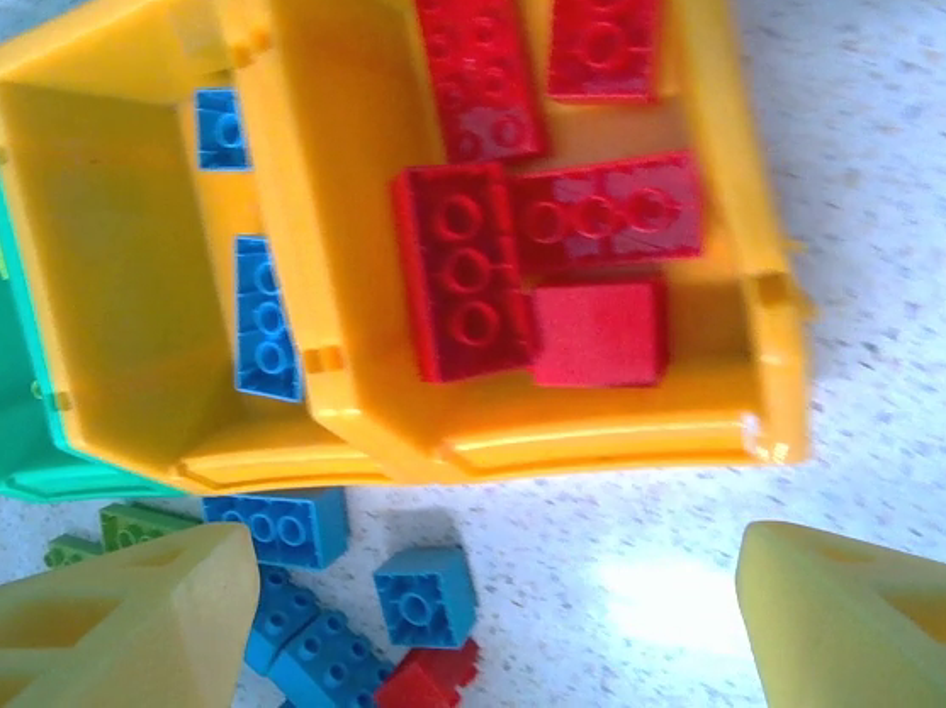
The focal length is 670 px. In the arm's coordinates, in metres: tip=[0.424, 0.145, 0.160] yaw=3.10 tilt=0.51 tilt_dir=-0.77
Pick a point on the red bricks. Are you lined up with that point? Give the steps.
Red bricks: pixel (600, 337)
Going straight down, the gripper lands at: (642, 378)
Gap right in the image ≈ -0.012 m
Gap up in the image ≈ 0.011 m
Image right, in the arm's axes = (cos(yaw), sin(yaw)) = (cos(3.10), sin(3.10)) = (-0.999, 0.042)
Image up, in the arm's axes = (-sin(yaw), cos(yaw)) = (-0.042, -0.999)
Move = gap right × image right + gap up × image up = -0.012 × (-0.999, 0.042) + 0.011 × (-0.042, -0.999) = (0.012, -0.011) m
New position = tip + move = (0.424, 0.145) + (0.012, -0.011) = (0.436, 0.134) m
Distance to move = √(0.012² + (-0.011)²) = 0.016 m
Lined up (within 0.02 m)? 0.016 < 0.02, so yes
